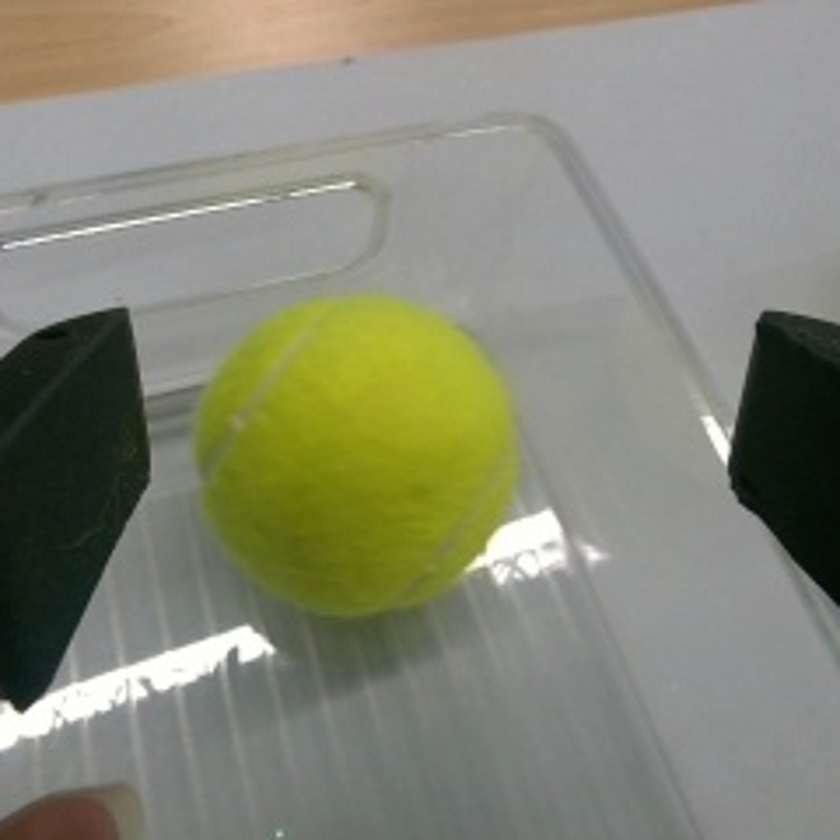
Question: How wide does the hand have to open to take the tennis ball @ (358, 463)?
A: 6.0 cm
B: 18.0 cm
C: 10.4 cm
D: 3.5 cm
Answer: A

Question: Estimate the distance between the camera and the tennis ball @ (358, 463).
A: 13.2 cm
B: 37.9 cm
C: 64.4 cm
D: 22.3 cm
Answer: A

